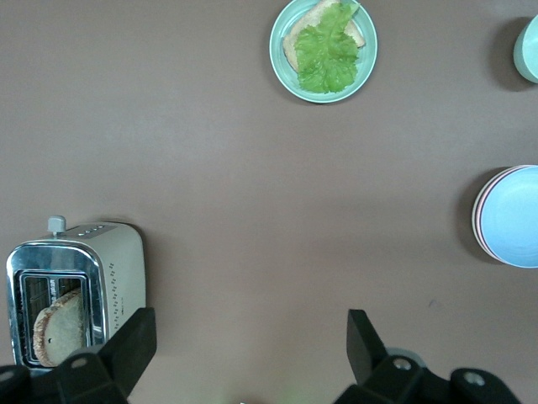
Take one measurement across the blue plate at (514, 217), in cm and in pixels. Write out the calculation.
Real size ≈ 17.5 cm
Edge pixels: (508, 174), (508, 263)
Apparent size = 263 - 174 = 89 px
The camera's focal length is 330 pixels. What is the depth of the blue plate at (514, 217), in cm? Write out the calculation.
Distance from the camera = focal length * real size / apparent size = 330 * 17.5 / 89 = 64.9 cm
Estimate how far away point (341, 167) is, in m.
0.656
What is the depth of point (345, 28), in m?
0.596
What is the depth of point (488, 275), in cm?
68.5
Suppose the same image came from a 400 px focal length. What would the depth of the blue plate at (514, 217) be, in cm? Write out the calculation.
Distance from the camera = focal length * real size / apparent size = 400 * 17.5 / 89 = 78.7 cm
